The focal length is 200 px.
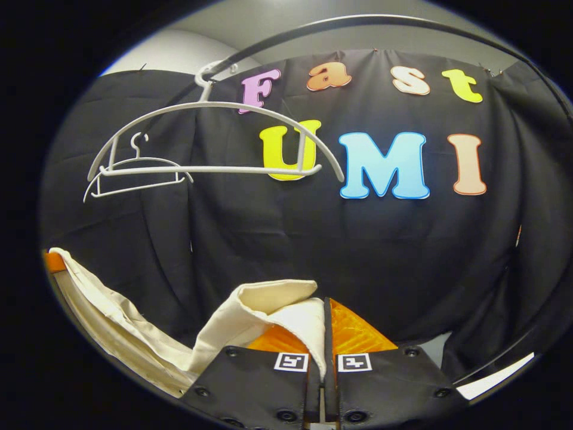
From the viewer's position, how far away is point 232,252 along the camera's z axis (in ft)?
3.289

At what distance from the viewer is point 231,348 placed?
6.6cm

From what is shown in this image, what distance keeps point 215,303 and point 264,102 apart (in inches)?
55.56

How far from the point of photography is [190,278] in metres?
1.088

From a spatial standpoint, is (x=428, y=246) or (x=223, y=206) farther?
(x=223, y=206)

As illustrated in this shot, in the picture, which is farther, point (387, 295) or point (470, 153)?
point (387, 295)

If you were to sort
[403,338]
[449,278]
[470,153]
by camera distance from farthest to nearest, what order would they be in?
[403,338] > [449,278] > [470,153]

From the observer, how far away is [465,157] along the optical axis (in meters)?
0.465

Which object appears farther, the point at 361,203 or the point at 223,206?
the point at 223,206

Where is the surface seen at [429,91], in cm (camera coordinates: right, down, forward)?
(58.4, -64.5, 48.4)

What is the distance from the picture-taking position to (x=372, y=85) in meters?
0.601

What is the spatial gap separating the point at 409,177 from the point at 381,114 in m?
0.322

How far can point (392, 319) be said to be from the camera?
2.425 ft

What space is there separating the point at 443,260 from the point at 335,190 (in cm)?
58.6

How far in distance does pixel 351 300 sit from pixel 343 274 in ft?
0.568

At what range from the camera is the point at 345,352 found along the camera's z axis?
0.211 ft

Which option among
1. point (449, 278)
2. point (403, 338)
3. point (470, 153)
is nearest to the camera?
point (470, 153)

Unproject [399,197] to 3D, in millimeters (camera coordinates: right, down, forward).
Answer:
(424, -77, 626)

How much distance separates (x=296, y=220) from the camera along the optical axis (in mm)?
827

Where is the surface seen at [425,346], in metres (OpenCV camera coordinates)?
(0.848, 0.999, 0.700)

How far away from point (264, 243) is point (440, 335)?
1.396 m

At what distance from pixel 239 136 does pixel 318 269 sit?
86.4 centimetres

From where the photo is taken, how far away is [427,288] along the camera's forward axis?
2.090 feet
